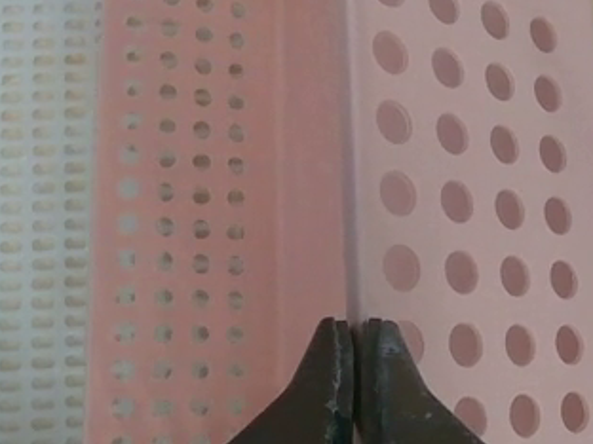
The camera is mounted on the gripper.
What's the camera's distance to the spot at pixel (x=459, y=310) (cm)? 16.2 cm.
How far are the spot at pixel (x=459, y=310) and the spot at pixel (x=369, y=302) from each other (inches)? 0.9 in.
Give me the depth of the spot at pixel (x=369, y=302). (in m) 0.151 m.
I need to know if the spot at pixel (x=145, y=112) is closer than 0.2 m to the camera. No.
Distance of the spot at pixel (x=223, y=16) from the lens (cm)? 29.1 cm.
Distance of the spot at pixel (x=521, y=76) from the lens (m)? 0.180 m.
